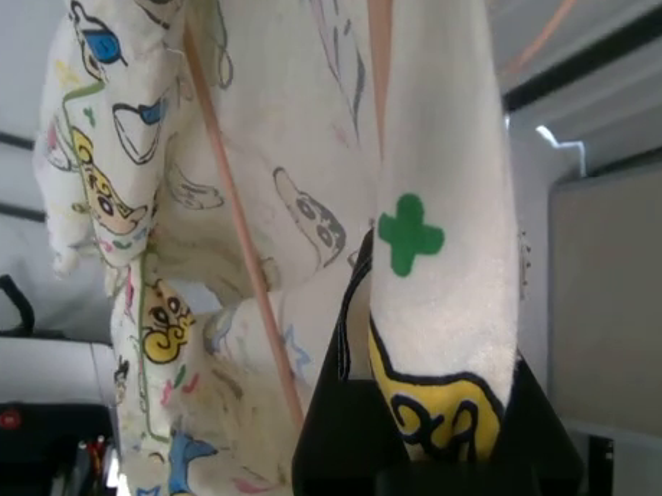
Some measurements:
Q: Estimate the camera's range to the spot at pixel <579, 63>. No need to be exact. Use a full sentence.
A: The range from the camera to the spot at pixel <579, 63> is 1.14 meters.
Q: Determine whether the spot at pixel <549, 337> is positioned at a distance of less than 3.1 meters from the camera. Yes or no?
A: yes
